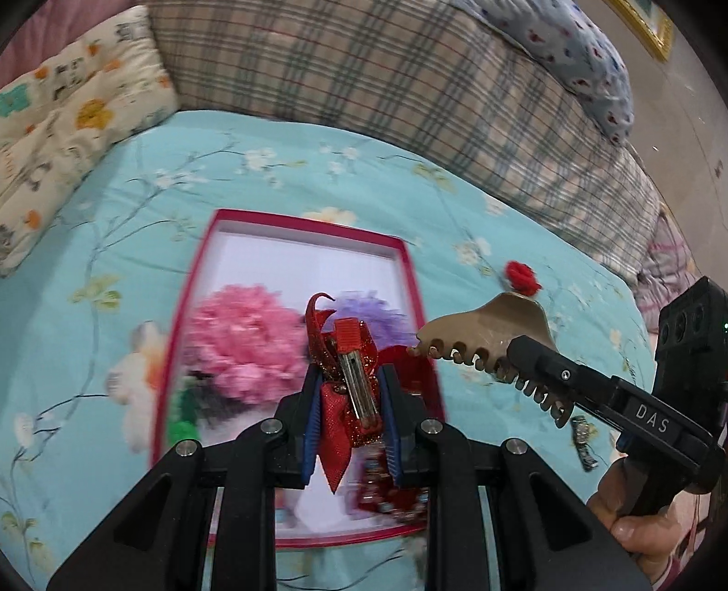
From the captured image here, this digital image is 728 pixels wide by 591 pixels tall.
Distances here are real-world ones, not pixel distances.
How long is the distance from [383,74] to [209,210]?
1.069 ft

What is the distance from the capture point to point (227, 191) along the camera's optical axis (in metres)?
0.30

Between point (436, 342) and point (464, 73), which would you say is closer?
point (436, 342)

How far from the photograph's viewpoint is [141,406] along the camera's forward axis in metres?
0.15

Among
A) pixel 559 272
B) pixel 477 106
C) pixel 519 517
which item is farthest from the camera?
pixel 559 272

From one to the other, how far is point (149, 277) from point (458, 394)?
0.32 metres

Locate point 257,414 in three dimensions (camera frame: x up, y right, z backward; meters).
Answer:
(-0.075, -0.066, -0.160)

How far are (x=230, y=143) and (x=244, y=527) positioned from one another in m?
0.43

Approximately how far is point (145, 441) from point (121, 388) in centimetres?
4.9

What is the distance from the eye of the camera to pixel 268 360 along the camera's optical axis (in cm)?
17.2

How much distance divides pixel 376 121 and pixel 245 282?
34.1 cm

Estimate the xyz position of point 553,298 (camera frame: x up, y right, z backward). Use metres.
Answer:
(-0.003, 0.315, -0.398)

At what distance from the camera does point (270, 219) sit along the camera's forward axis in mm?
280

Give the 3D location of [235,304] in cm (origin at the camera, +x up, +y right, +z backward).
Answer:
(-0.6, -8.9, -18.4)

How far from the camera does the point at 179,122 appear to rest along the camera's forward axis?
13.18 inches

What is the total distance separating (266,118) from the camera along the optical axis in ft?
1.27

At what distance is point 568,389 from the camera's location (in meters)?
0.11

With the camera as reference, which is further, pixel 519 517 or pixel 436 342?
pixel 436 342

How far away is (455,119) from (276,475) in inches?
19.75

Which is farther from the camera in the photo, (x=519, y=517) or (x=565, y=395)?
(x=565, y=395)

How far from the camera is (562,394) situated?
0.12 meters

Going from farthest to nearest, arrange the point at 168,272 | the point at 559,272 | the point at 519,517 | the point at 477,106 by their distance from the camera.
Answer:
the point at 559,272
the point at 477,106
the point at 168,272
the point at 519,517

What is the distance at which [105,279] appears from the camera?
191 millimetres
